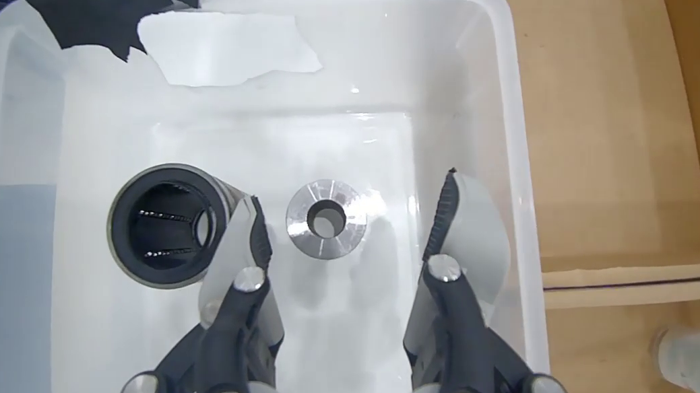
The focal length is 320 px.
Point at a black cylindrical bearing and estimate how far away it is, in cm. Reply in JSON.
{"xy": [164, 230], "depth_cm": 15.2}
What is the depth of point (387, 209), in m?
0.206
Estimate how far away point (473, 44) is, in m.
0.131
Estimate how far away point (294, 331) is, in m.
0.196
